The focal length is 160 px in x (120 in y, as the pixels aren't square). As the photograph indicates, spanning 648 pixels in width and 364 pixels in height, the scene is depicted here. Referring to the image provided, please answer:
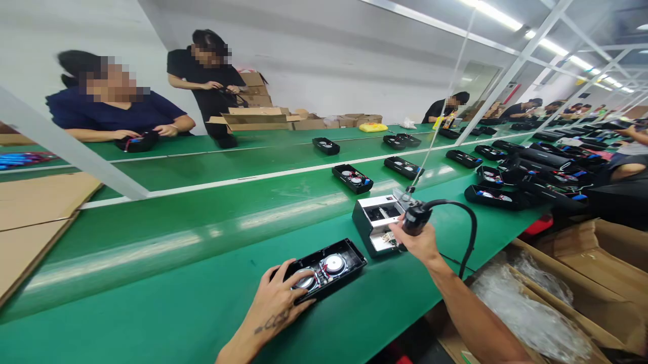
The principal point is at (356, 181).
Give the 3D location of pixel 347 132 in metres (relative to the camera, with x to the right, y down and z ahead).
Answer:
(-0.077, -0.573, 1.412)

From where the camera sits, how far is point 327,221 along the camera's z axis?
579 mm

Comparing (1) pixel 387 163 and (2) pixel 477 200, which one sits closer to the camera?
(2) pixel 477 200

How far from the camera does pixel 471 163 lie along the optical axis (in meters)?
1.084

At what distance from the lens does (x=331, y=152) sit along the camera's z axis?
1022 mm

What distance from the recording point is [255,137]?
107.7 cm

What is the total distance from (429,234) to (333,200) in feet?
1.433

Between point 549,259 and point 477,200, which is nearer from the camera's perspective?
point 477,200

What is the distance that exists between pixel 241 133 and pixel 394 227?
1.207m

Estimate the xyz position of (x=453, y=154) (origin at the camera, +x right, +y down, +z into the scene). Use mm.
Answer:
(708, -266, 1159)

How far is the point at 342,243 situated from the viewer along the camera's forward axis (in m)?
0.466

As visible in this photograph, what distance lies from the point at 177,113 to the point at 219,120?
421 millimetres

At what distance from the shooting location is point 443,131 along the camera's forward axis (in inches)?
68.39

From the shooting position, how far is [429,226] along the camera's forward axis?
0.317 meters

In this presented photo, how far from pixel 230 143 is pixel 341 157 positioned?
73.2 cm

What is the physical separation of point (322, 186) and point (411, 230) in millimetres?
528

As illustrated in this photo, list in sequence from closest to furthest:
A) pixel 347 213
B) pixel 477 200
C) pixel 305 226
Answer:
pixel 305 226, pixel 347 213, pixel 477 200

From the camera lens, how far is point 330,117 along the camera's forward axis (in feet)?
9.863

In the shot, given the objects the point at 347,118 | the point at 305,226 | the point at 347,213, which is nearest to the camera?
the point at 305,226

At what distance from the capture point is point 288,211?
23.69 inches

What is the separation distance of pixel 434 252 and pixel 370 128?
1.480 m

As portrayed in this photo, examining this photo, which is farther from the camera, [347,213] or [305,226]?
[347,213]

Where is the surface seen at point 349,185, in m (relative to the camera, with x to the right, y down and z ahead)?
(-0.029, 0.021, 0.706)
